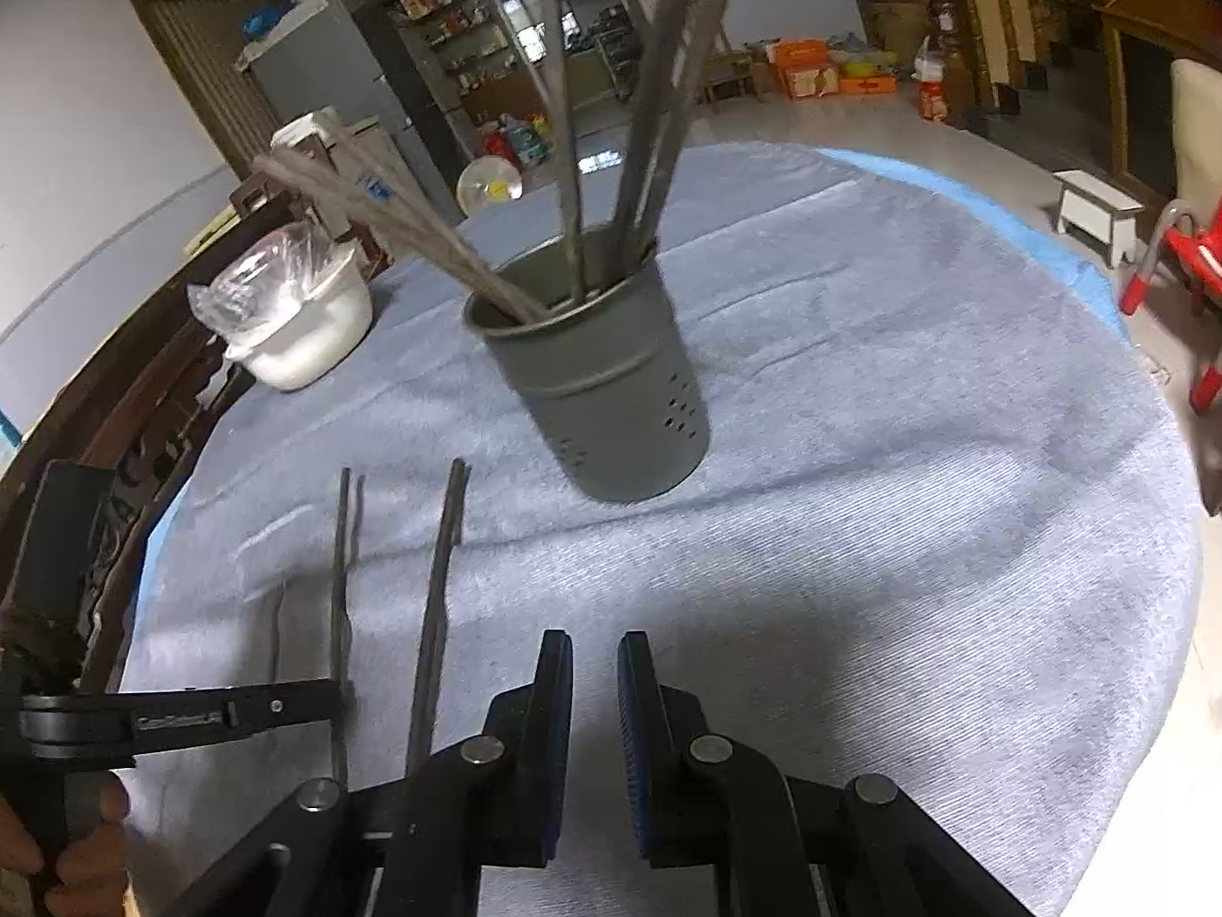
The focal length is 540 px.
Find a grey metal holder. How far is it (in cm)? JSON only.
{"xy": [605, 383], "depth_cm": 19.2}
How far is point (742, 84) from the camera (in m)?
3.154
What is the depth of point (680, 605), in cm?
20.1
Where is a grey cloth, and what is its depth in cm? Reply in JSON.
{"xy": [925, 564], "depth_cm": 16.7}
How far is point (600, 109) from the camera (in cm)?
390.5
